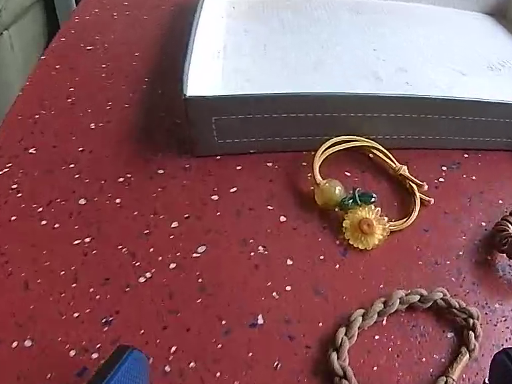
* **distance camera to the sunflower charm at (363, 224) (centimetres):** 16.9
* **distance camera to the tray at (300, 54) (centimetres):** 25.4
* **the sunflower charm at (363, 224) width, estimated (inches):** 0.7
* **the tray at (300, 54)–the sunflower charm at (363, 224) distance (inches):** 5.8
